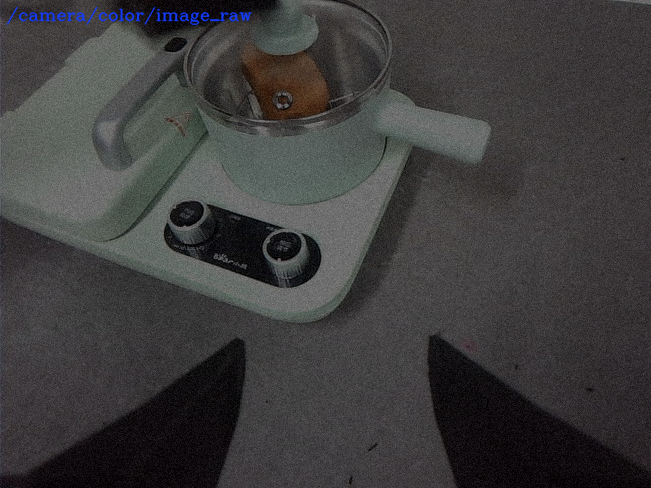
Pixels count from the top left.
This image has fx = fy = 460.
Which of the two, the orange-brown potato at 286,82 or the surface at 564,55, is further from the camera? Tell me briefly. Looks like the surface at 564,55.
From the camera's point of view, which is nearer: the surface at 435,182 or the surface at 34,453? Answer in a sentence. That's the surface at 34,453.
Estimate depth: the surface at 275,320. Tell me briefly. Estimated at 0.388 m.
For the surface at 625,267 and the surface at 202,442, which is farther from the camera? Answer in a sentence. The more distant is the surface at 625,267.
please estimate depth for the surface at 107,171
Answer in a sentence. I'd say 0.374 m.
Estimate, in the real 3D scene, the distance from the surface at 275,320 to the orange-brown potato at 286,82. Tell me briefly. 0.192 m
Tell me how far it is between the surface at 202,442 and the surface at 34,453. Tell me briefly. Somewhere around 0.340 m.
